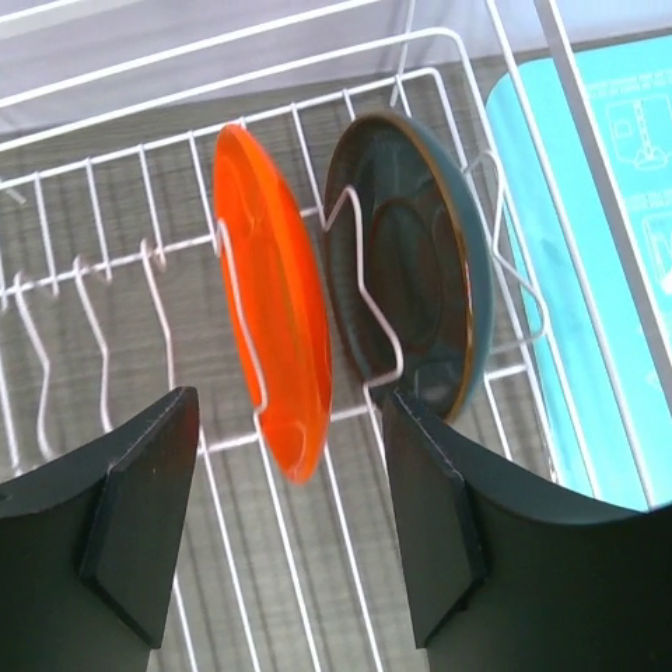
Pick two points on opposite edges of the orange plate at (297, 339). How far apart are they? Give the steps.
True span ~ 12.2 cm
Edge pixels: (243, 129), (315, 466)
Span in pixels = sqrt((315 - 243)**2 + (466 - 129)**2) = 345 px
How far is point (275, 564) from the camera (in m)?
0.298
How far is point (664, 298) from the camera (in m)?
0.299
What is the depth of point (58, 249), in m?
0.323
